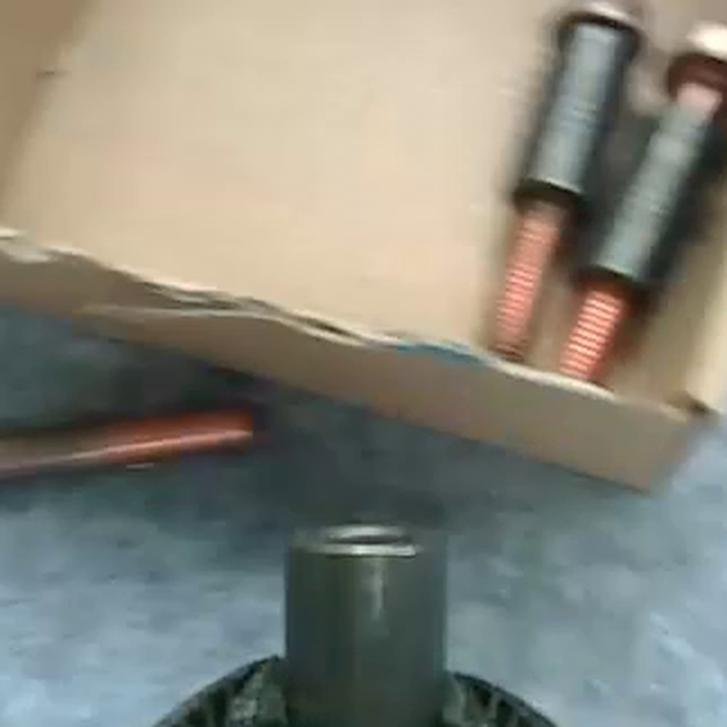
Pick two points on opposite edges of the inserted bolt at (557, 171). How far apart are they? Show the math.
True size ≈ 1.4 cm
Edges: (522, 160), (595, 183)
Size in pixels = √((595 - 522)² + (183 - 160)²) = 77 px
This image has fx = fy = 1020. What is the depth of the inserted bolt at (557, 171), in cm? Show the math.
Depth = focal length · true size / size in pixels = 1020 · 1.4 / 77 = 18.5 cm
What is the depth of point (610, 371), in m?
0.192
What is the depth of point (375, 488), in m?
0.195
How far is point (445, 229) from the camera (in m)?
0.203
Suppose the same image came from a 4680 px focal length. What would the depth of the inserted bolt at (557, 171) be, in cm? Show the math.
Depth = focal length · true size / size in pixels = 4680 · 1.4 / 77 = 85.1 cm
